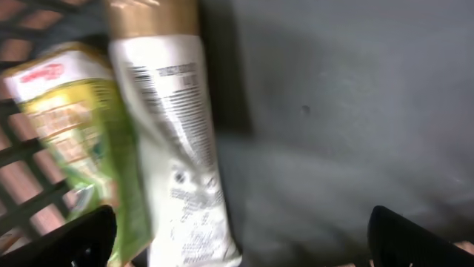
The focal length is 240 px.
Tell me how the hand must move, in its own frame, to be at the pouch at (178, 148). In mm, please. 33 millimetres left; 4 millimetres up; 49 millimetres forward
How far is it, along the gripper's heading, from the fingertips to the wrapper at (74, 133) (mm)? roughly 48 millimetres
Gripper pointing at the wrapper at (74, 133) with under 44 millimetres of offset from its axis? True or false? false
